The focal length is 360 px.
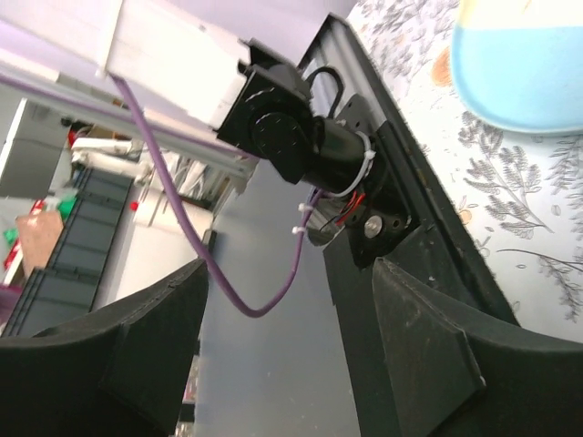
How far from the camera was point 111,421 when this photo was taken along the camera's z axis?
0.073m

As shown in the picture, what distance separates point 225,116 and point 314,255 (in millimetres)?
181

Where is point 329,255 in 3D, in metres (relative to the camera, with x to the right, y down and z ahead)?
(0.037, 0.033, 0.357)

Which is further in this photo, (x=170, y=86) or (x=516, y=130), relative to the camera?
(x=170, y=86)

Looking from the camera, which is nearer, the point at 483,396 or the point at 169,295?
the point at 483,396

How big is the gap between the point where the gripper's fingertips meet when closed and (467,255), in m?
0.135

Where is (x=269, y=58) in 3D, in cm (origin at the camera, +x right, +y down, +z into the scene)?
(-1.8, -12.9, 28.0)

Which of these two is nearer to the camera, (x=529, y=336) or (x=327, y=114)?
(x=529, y=336)

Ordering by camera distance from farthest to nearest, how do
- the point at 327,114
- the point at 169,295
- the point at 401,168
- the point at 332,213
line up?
the point at 327,114
the point at 332,213
the point at 401,168
the point at 169,295

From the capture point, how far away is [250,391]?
0.418 meters

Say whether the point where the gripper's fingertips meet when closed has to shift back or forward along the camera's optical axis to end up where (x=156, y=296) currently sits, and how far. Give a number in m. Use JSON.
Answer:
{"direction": "back", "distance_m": 0.049}

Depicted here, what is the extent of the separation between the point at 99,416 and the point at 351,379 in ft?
0.790

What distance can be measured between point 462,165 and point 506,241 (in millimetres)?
67

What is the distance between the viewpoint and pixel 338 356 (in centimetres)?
30.1

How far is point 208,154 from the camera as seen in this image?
2.134 ft

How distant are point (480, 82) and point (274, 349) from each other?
32.2 cm

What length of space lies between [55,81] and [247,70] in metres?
0.368

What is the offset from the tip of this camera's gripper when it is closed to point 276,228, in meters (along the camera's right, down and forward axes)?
(-0.020, -0.011, 0.347)

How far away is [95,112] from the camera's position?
0.531m

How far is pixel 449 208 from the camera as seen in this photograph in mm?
246

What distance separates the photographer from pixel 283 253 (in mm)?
452

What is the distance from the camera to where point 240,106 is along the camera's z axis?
25.9 cm

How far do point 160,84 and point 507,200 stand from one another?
237 mm

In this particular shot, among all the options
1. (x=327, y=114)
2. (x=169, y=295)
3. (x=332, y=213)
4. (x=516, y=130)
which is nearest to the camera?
(x=169, y=295)

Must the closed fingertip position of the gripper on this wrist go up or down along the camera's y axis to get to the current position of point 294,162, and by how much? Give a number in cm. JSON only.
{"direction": "up", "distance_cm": 6.8}

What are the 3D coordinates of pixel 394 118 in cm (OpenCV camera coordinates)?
(9.5, -9.6, 32.9)

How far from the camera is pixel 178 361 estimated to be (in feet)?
0.374
